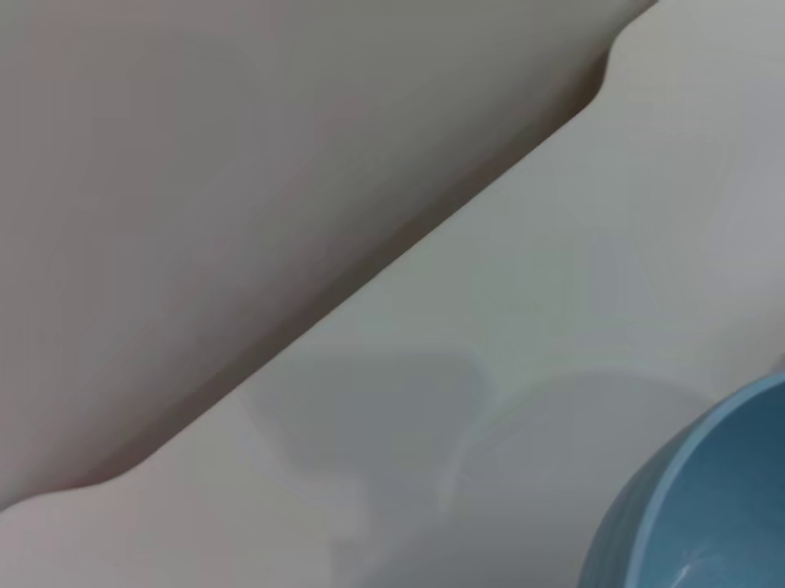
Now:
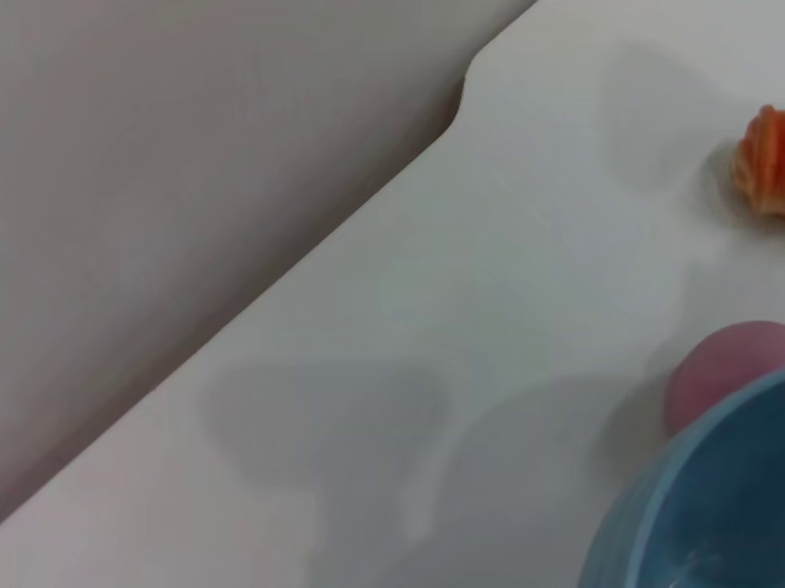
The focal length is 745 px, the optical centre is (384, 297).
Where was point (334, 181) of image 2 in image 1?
[475, 149]
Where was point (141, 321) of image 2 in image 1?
[297, 268]
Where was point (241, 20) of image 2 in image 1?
out of view
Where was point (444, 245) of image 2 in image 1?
[586, 214]
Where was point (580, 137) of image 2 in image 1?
[727, 117]
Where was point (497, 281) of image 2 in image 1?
[639, 251]
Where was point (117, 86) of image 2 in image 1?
[318, 40]
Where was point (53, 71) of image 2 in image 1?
[272, 22]
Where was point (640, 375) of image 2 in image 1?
[784, 350]
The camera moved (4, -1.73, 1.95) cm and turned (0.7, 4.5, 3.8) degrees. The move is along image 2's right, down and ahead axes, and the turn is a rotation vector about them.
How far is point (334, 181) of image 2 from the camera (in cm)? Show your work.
In image 1: (475, 149)
Lens distortion: small
Corrected for the turn = (475, 149) rotated by (-0.7, -4.5, -3.8) degrees = (406, 156)
Disparity in x = 406 - 334 = 72 px
Pixels from centre = 406 - 384 = 22 px
Depth = (focal length * move right - pixels from centre * move ahead) / disparity = (745 * 4 - 22 * 1.95) / 72 = (2980 - 42.9) / 72 = 2937.1 / 72 = 40.8 cm
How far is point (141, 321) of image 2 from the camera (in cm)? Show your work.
In image 1: (297, 268)
Lens distortion: small
Corrected for the turn = (297, 268) rotated by (-0.7, -4.5, -3.8) degrees = (236, 285)
Disparity in x = 236 - 141 = 95 px
Pixels from centre = 236 - 384 = -148 px
Depth = (focal length * move right - pixels from centre * move ahead) / disparity = (745 * 4 - (-148) * 1.95) / 95 = (2980 - (-288.6)) / 95 = 3268.6 / 95 = 34.4 cm
